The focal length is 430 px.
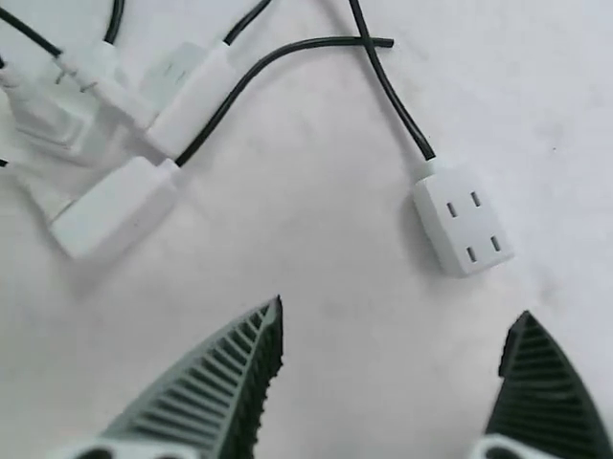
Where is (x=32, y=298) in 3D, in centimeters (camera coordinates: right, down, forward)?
(-13.7, 3.3, 21.7)

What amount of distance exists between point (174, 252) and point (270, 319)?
0.391 feet

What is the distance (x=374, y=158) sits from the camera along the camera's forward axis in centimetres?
22.0

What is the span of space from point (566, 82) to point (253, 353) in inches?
8.28

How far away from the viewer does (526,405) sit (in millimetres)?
88

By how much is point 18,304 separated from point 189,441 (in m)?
0.183

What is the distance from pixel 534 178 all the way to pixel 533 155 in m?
0.012

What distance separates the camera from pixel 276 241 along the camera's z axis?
0.721 ft

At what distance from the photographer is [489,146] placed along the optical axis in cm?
21.7

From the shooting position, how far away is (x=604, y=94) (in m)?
0.216

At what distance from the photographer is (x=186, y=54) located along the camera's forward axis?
22.4 centimetres

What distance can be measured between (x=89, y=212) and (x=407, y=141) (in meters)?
0.164

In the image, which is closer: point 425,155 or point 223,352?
point 223,352

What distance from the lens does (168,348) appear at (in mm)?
216

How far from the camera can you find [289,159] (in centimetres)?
22.2

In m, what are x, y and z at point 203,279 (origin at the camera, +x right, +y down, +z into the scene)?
(-0.053, 0.024, 0.219)

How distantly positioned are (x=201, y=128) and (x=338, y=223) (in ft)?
0.282

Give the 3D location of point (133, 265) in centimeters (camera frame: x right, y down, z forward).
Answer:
(-8.8, 1.7, 22.1)

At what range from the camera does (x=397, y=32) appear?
8.79 inches

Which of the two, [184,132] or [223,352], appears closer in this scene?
[223,352]
